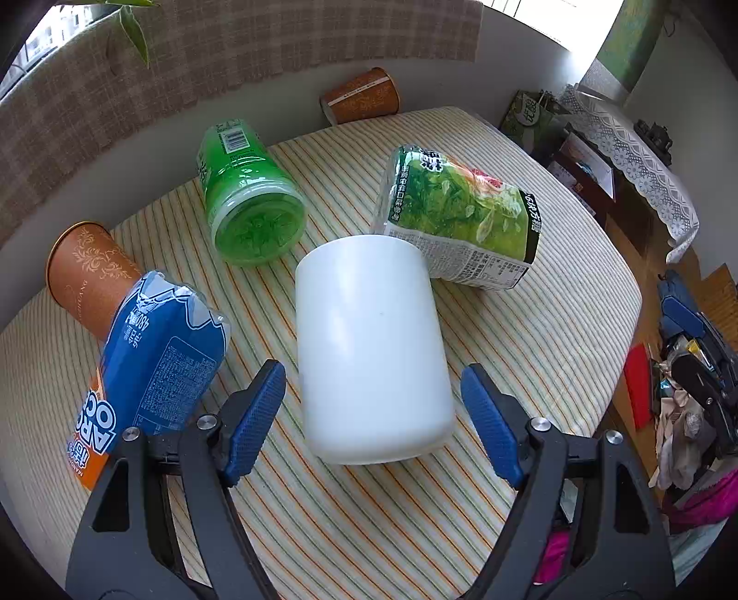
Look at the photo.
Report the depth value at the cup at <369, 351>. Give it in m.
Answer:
0.105 m or so.
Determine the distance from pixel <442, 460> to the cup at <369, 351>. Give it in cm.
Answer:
That's roughly 10.5 cm.
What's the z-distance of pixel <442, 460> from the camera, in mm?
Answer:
I'd estimate 152 mm.
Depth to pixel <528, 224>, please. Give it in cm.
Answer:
Approximately 14.9 cm.
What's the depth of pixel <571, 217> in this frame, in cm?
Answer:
It's 29.0 cm away.
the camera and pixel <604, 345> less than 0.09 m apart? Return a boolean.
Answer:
false
